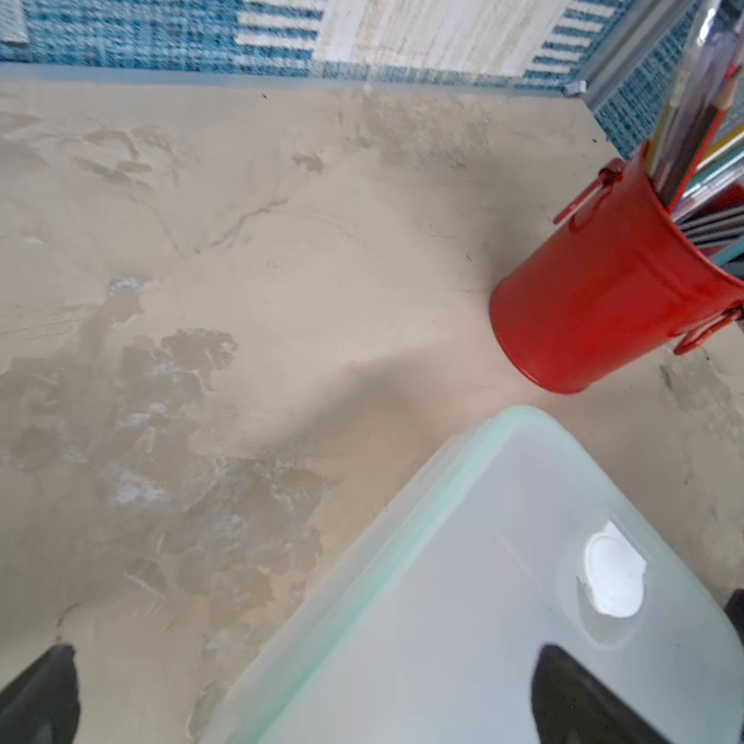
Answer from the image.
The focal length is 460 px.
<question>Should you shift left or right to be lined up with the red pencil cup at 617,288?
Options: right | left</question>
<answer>right</answer>
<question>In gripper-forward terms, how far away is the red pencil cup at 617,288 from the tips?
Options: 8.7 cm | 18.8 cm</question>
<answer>18.8 cm</answer>
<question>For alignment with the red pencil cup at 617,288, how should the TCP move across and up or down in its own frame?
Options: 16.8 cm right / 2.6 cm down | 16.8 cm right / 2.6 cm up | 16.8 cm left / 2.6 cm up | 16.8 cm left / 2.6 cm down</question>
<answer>16.8 cm right / 2.6 cm up</answer>
